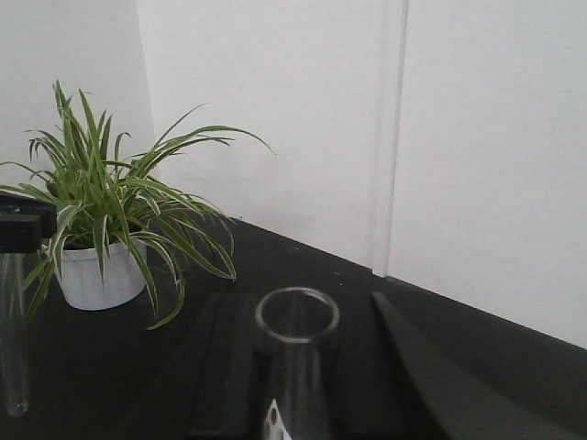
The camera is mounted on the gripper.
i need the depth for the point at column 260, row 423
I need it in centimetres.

Approx. 8.0 centimetres

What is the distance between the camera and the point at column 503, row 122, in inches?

Approx. 26.8 inches

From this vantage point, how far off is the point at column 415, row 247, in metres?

Approx. 0.842 metres

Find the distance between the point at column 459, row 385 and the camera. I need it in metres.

Approx. 0.077 metres

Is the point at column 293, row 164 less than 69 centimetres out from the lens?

No

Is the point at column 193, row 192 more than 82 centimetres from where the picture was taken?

Yes

